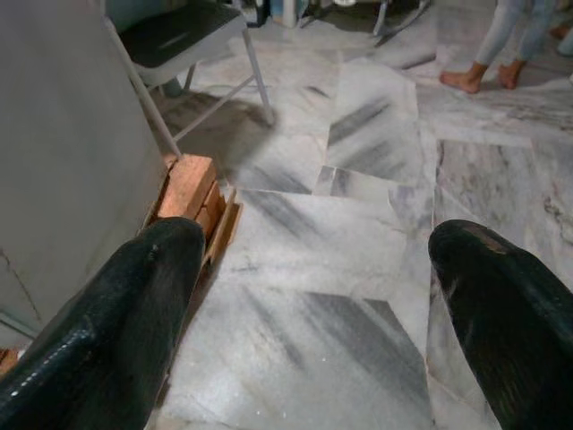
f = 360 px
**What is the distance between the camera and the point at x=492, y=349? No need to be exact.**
7cm

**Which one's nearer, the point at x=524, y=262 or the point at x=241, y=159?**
the point at x=524, y=262

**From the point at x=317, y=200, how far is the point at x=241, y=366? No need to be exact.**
50cm

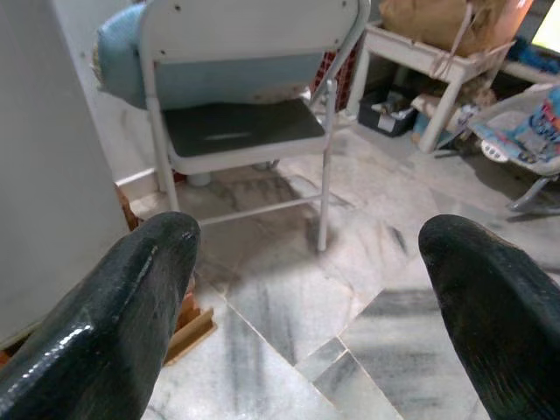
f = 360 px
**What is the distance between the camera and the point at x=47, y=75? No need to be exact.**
45cm

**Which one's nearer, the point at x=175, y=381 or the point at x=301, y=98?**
the point at x=175, y=381

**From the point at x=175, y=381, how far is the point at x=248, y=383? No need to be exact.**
16cm

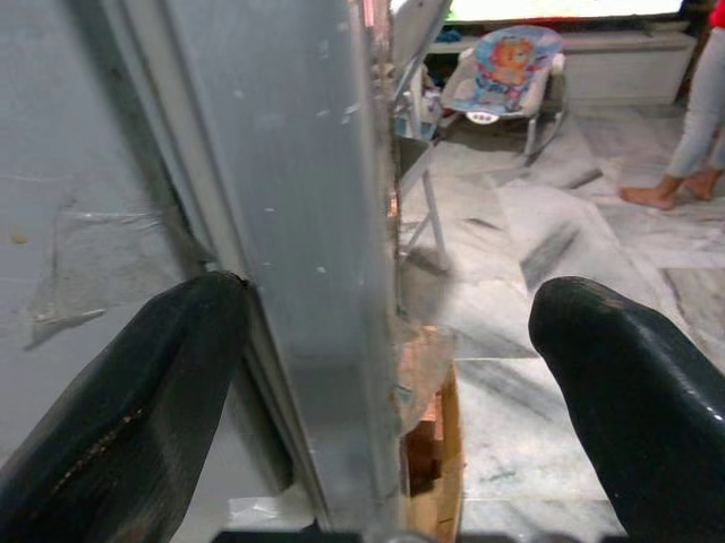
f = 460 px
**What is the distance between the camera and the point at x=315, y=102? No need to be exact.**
8cm

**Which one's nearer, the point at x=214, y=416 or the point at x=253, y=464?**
the point at x=214, y=416

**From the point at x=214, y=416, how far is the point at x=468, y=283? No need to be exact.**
113cm

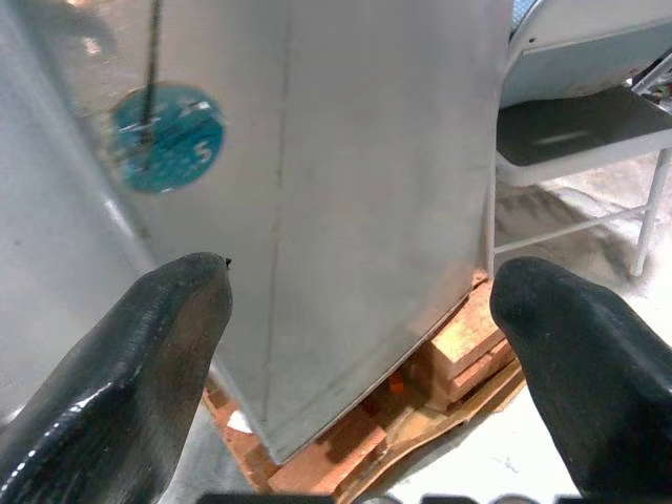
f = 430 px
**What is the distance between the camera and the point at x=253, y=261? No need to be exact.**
36cm

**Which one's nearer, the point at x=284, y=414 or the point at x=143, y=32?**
the point at x=143, y=32

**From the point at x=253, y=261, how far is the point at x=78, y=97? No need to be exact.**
18cm

